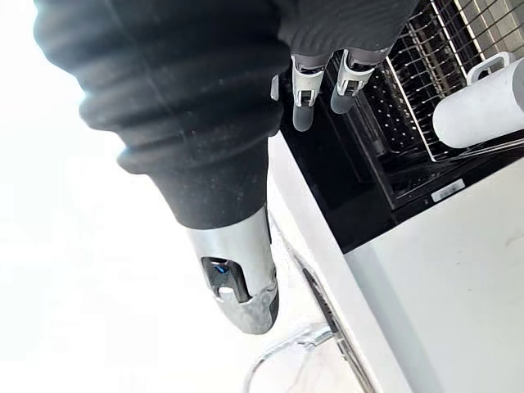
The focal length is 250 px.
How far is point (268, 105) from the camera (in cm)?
5.3
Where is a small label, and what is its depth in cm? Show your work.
Position in the image: (444, 193)
Endpoints: (432, 198), (463, 182)
Size in pixels = sqrt((463 - 432)^2 + (198 - 182)^2) = 35 px
Physical size ≈ 5.8 cm
Distance from the camera = focal length * physical size / size in pixels = 250 * 5.8 / 35 = 41.4 cm
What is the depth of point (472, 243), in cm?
38.8
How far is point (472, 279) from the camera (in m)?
0.39
